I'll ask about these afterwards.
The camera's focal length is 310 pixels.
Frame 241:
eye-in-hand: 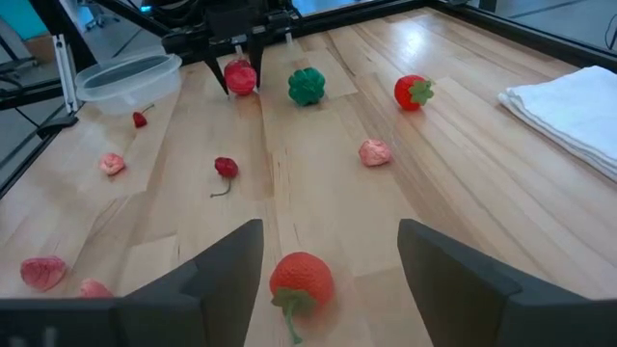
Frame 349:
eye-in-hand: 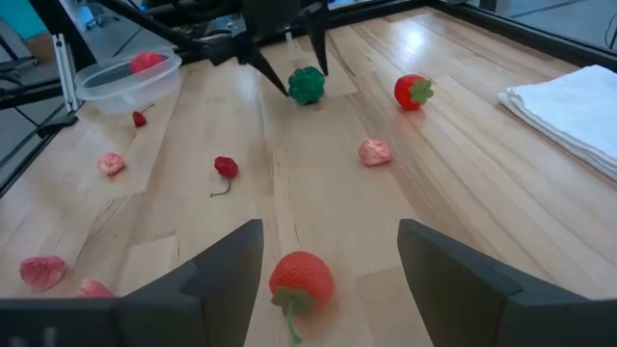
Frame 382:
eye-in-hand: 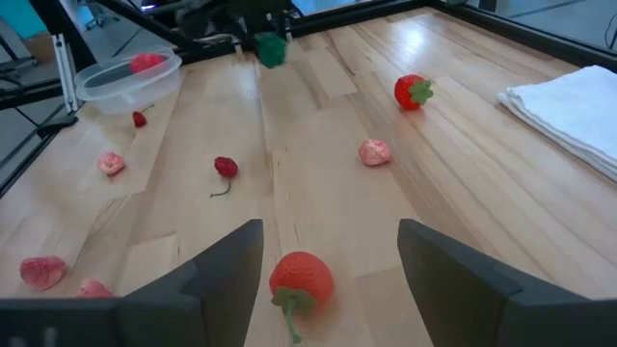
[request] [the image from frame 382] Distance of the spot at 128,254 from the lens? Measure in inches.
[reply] About 10.7 in.
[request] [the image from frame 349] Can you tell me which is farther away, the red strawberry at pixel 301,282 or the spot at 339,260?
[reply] The spot at 339,260.
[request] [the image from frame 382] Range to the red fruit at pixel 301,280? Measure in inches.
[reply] About 7.4 in.
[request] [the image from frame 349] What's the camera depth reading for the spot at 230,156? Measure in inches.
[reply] About 14.1 in.
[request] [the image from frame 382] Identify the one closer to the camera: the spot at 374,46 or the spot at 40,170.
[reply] The spot at 40,170.
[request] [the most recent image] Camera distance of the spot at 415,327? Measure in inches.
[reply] About 7.2 in.
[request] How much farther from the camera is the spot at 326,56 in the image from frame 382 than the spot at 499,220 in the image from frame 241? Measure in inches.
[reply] 12.3 in.
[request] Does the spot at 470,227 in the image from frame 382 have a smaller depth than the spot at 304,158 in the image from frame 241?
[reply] Yes.
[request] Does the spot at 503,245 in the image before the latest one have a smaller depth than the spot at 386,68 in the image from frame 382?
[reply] Yes.
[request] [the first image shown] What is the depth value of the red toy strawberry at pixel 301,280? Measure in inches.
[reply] About 7.4 in.
